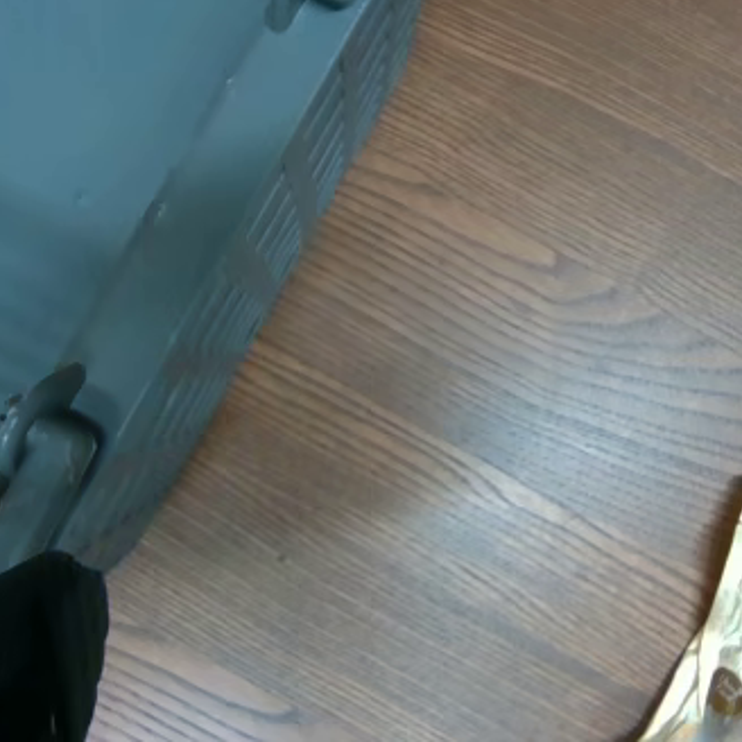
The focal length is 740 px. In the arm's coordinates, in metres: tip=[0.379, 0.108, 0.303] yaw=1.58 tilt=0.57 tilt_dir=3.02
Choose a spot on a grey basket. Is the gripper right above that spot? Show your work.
Grey basket: at (48, 111)
Going straight down, the gripper lands at: (397, 457)
Gap right in the picture ≈ -0.191 m
Gap up in the picture ≈ 0.185 m
Picture right, in the arm's axes = (cos(yaw), sin(yaw)) = (cos(1.58), sin(1.58)) = (-0.009, 1.000)
Picture up, in the arm's axes = (-sin(yaw), cos(yaw)) = (-1.000, -0.009)
Move = gap right × picture right + gap up × picture up = -0.191 × (-0.009, 1.000) + 0.185 × (-1.000, -0.009) = (-0.183, -0.193) m
Goal = tip + move = (0.379, 0.108) + (-0.183, -0.193) = (0.196, -0.085) m
Length of the move = √((-0.183)² + (-0.193)²) = 0.266 m
Lined up (within 0.02 m)? 0.266 ≥ 0.02, so no
